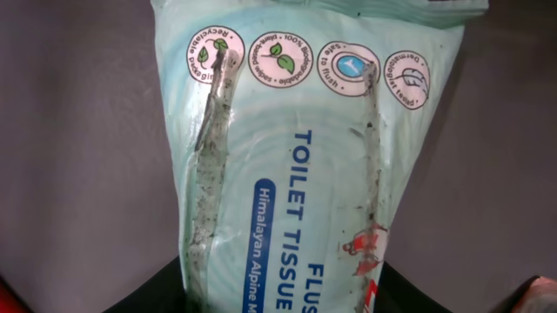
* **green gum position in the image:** Green gum not visible.
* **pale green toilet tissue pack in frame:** Yes.
